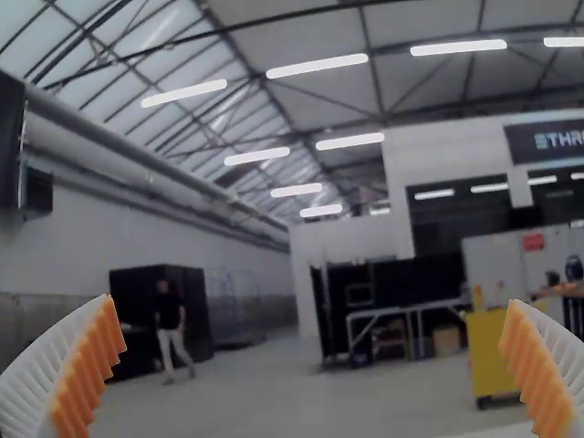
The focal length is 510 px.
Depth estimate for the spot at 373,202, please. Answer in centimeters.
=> 991.1 cm
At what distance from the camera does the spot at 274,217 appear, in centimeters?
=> 1048.4 cm
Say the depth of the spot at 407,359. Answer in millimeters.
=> 7067 mm
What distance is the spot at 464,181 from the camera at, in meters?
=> 7.644 m
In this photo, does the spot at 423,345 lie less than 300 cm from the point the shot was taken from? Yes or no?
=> No
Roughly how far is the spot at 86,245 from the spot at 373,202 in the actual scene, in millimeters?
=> 5614 mm
